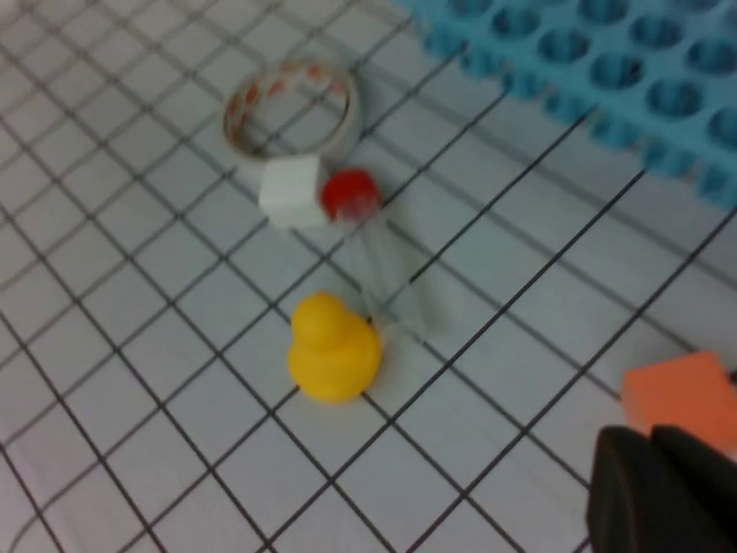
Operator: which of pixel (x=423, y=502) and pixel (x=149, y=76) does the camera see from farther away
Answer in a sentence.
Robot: It's pixel (x=149, y=76).
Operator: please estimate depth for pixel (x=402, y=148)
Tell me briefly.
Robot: Close to 433 millimeters.
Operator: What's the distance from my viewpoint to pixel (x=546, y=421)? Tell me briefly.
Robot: 325 millimeters, roughly.
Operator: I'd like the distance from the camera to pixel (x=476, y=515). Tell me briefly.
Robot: Somewhere near 309 millimeters.
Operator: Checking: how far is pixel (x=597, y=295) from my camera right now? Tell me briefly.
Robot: 355 millimeters, roughly.
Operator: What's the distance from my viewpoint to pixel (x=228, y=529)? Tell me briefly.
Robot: Roughly 331 millimeters.
